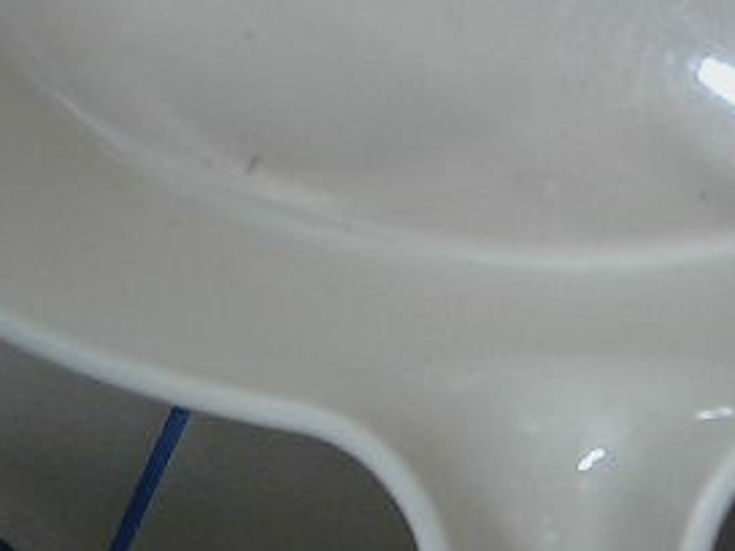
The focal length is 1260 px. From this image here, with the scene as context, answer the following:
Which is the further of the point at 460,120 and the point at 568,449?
the point at 460,120

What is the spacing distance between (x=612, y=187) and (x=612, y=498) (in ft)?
0.160

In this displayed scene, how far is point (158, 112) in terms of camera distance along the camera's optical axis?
7.26 inches

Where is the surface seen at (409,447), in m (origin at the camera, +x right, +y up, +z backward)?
(0.005, -0.020, -0.147)

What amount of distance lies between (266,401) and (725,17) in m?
0.081

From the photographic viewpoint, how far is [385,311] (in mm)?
165

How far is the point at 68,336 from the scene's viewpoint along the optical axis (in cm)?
15.1

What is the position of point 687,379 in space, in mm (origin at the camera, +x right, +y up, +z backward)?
(38, -12, -146)

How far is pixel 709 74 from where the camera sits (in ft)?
0.557

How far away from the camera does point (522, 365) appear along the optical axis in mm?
154

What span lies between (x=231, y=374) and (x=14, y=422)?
58.9 cm

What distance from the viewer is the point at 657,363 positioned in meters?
0.150

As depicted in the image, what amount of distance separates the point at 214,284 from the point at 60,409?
0.541 metres

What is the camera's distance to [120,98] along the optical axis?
0.185 m

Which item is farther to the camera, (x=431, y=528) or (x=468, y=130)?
(x=468, y=130)

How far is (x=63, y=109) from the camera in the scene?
0.186 meters

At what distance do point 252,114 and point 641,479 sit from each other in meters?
0.078

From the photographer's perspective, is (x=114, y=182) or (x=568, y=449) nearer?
(x=568, y=449)

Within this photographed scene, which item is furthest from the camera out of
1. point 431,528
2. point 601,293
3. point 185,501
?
point 185,501

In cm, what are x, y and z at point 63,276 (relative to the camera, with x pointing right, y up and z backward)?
(-3.8, 0.0, -16.0)

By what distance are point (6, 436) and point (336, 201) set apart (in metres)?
0.580

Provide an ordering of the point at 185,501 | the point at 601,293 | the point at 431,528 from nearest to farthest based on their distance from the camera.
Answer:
the point at 431,528, the point at 601,293, the point at 185,501

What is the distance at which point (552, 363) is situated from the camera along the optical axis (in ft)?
0.503
